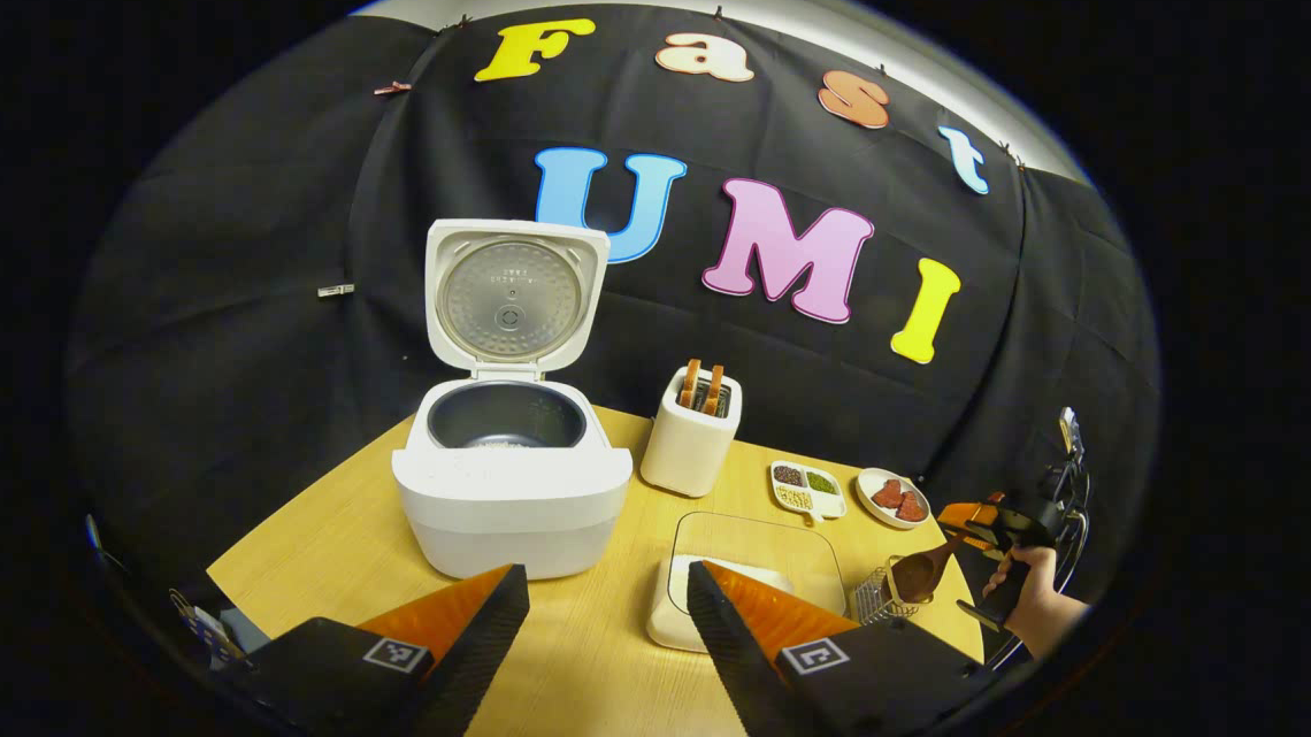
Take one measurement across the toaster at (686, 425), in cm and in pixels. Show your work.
Real size ≈ 12.1 cm
Edge pixels: (656, 416), (732, 440)
Size in pixels = √((732 - 656)² + (440 - 416)²) = 80 px
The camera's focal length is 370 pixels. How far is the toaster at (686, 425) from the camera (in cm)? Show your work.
Distance from the camera = focal length × real size / size in pixels = 370 × 12.1 / 80 = 56.0 cm
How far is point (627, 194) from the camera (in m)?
0.65
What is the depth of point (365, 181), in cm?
61.6
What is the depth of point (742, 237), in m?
0.65
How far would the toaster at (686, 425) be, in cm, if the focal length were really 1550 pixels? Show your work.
Distance from the camera = focal length × real size / size in pixels = 1550 × 12.1 / 80 = 234.4 cm
